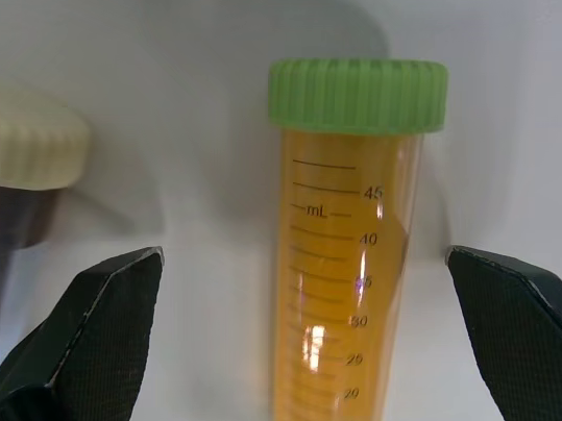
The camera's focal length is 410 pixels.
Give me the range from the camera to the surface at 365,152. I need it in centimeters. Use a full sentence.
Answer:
The surface at 365,152 appears at a camera distance of 8 cm.
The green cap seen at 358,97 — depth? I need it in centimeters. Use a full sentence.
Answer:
Measured from the camera, the green cap seen at 358,97 is 8 cm away.
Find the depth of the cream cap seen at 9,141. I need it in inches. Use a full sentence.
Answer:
The range from the camera to the cream cap seen at 9,141 is 3 in.
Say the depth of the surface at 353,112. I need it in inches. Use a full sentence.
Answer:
Measured from the camera, the surface at 353,112 is 3 in away.
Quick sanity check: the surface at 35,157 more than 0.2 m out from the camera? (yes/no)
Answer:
no
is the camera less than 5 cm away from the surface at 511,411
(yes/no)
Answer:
no
